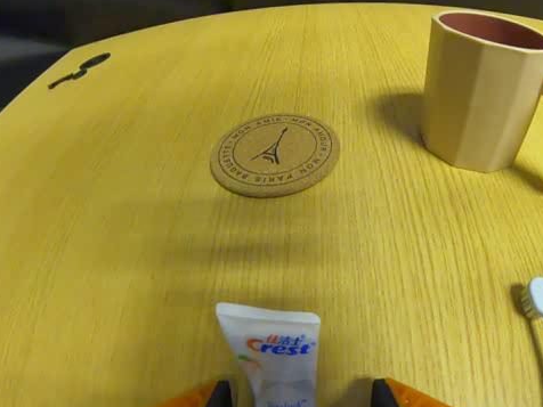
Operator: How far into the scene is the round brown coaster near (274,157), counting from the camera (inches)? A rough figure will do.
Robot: 10 inches
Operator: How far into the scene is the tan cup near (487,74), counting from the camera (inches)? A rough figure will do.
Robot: 6 inches
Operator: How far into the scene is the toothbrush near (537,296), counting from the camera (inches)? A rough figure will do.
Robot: 6 inches
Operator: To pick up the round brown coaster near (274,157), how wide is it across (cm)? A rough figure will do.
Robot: 9 centimetres
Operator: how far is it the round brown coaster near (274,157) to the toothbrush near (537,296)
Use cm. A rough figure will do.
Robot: 19 centimetres
